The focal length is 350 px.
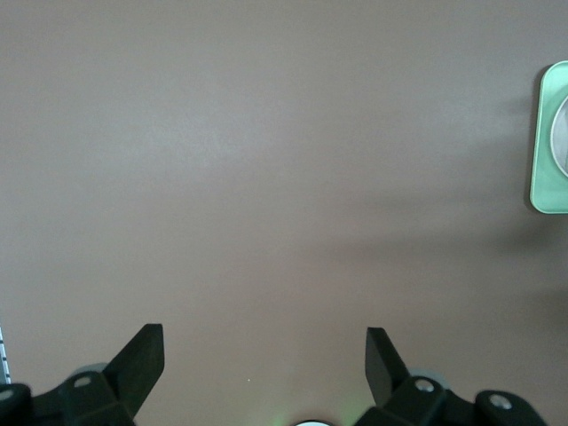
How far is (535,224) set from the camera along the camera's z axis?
638mm

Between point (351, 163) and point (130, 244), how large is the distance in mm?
456

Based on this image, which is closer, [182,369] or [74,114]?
[74,114]

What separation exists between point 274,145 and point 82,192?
0.39 meters

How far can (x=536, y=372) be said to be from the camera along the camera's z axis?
67.8 cm

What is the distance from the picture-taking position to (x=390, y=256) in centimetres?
65.7

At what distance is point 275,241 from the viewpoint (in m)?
0.66

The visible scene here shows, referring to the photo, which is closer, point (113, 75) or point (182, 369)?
point (113, 75)

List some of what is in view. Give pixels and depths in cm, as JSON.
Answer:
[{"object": "tray", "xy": [548, 141], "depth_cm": 61.1}]

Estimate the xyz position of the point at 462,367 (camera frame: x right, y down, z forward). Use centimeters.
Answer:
(35.2, 30.3, 68.3)

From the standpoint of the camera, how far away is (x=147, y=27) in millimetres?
616

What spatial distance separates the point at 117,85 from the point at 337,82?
15.97 inches

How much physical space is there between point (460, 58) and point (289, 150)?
34.2 cm

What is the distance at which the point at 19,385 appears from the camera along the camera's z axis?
0.359 feet

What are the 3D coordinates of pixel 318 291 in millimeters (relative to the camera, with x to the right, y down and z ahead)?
(61, 146, 673)

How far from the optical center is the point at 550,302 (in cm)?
65.7

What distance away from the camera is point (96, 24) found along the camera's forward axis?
619mm
